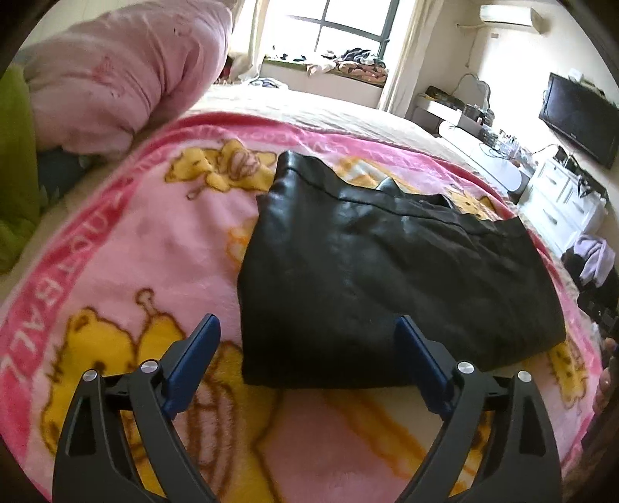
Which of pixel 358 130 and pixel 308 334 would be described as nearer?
pixel 308 334

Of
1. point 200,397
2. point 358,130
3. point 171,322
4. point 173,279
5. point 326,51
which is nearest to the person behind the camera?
point 200,397

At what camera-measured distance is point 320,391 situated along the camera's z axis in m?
0.150

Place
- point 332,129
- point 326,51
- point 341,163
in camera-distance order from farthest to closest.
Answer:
point 326,51
point 332,129
point 341,163

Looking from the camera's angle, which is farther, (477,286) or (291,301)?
(477,286)

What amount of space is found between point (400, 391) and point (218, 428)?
0.137 meters

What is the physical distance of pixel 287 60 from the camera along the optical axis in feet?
6.567

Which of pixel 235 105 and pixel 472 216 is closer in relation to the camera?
pixel 472 216

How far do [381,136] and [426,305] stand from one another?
2.557 feet

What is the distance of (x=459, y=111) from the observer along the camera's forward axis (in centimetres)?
181.1

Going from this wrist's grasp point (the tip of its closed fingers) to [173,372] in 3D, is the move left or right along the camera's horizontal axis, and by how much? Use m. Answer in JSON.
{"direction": "left", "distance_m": 0.045}

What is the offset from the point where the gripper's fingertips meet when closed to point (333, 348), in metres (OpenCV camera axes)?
(0.015, 0.020, -0.001)

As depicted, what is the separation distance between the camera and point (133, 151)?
390mm

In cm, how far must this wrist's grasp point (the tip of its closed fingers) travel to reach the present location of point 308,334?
1.1

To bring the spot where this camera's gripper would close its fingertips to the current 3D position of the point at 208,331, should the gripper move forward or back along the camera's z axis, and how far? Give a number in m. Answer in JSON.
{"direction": "back", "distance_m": 0.036}

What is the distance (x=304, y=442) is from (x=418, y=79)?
3.141m

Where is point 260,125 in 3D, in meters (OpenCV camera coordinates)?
(-0.121, -0.334, 0.543)

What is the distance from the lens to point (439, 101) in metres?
1.993

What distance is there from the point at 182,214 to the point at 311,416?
0.255 meters

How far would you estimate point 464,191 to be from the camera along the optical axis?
527 millimetres

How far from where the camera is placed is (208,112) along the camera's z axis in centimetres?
51.4

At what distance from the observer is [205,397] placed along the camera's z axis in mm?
128

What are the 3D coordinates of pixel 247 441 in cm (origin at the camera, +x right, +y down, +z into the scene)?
(-3.8, 11.9, 11.3)

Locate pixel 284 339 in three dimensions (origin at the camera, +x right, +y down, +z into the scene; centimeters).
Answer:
(-1.3, 4.8, 12.9)

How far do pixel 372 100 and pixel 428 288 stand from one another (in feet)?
9.415

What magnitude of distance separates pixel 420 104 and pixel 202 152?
2829mm

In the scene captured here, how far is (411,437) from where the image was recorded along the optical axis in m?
0.127
